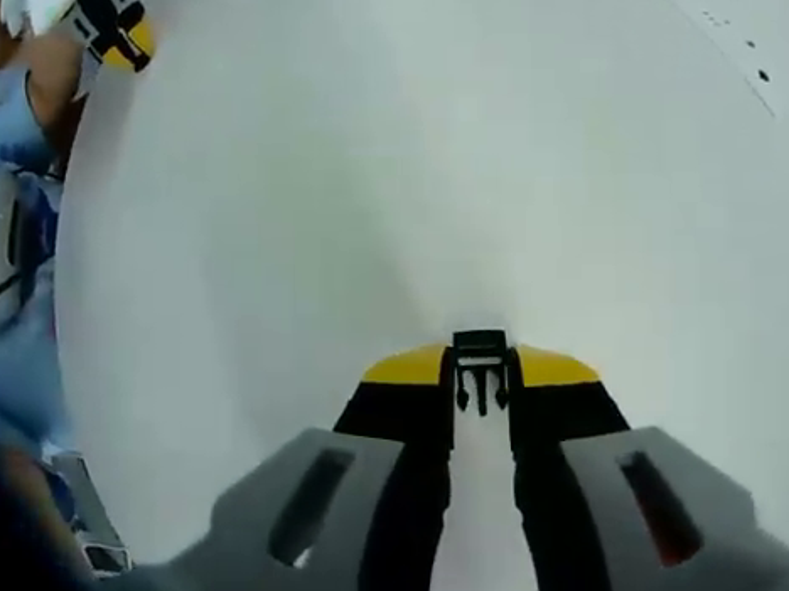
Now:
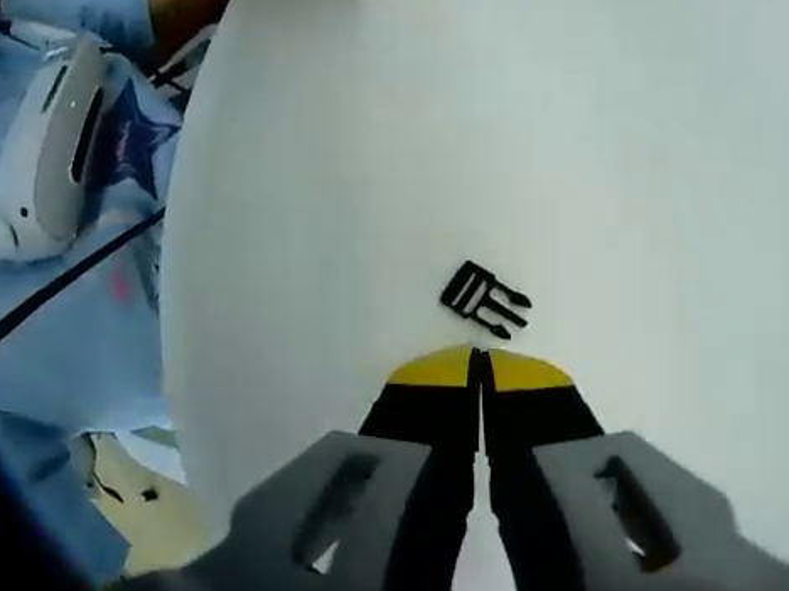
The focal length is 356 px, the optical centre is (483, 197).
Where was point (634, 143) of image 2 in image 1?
[226, 189]
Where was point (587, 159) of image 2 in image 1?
[191, 217]
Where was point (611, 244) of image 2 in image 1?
[194, 292]
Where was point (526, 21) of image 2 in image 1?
[197, 89]
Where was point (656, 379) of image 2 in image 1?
[230, 415]
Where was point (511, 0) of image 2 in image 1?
[197, 71]
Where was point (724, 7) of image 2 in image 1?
out of view
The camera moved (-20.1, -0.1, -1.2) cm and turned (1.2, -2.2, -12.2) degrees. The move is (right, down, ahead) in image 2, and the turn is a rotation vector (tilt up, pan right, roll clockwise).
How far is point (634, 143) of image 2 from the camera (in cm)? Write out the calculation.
Same point in image 1: (226, 189)
Lens distortion: too large to triangulate
Depth by eye ≈ 16.7 cm
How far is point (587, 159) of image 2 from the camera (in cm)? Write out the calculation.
Same point in image 1: (191, 217)
Lens distortion: too large to triangulate
Depth by eye ≈ 16.2 cm
